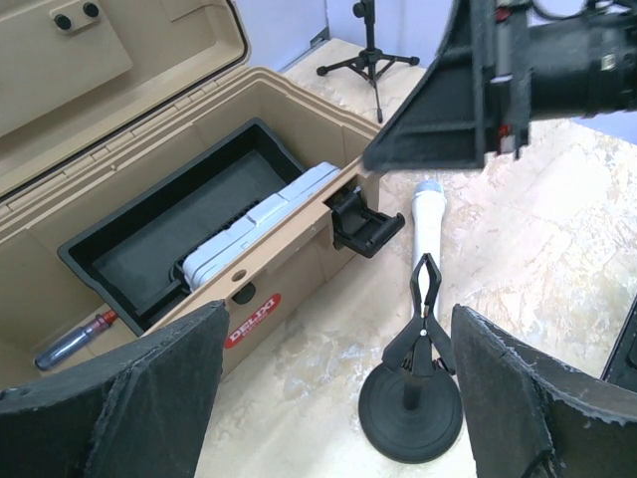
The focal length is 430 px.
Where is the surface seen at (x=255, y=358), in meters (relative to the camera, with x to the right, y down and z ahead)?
(-0.072, 0.139, 0.506)

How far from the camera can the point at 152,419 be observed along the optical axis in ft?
0.31

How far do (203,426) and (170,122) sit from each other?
447 millimetres

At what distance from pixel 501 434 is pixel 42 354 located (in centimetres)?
56.8

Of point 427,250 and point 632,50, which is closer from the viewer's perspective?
point 632,50

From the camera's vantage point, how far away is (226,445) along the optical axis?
0.45 metres

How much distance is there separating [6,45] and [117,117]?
0.360 feet

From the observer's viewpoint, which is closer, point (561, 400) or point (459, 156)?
point (561, 400)

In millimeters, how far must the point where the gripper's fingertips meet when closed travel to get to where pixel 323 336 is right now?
373

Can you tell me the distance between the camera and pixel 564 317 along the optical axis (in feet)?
1.56

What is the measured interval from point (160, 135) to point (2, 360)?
0.912ft

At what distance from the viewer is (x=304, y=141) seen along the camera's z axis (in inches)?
22.14

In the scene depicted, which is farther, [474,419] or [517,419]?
[474,419]

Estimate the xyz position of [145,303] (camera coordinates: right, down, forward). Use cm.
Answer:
(-19.3, 7.3, 50.3)

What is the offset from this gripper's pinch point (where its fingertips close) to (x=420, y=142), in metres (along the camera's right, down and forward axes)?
(0.053, -0.083, 0.103)

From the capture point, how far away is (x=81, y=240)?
0.48 metres

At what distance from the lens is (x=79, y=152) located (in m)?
0.48

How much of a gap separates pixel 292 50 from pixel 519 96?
76.0cm

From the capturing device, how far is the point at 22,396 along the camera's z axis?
0.08m

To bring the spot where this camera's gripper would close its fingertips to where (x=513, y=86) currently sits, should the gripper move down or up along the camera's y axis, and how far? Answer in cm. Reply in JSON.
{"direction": "up", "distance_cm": 10.8}

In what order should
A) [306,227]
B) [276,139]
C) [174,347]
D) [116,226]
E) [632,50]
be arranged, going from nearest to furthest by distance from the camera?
1. [174,347]
2. [632,50]
3. [306,227]
4. [116,226]
5. [276,139]

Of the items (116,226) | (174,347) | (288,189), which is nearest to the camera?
(174,347)

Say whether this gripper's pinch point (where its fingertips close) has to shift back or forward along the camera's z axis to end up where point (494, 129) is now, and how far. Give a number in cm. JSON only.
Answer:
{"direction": "forward", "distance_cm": 7.9}

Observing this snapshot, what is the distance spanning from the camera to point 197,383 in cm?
12.1

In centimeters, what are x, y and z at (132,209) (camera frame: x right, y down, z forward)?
(-20.9, -3.3, 50.9)

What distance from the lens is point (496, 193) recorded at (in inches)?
23.67

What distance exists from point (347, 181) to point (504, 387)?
0.34m
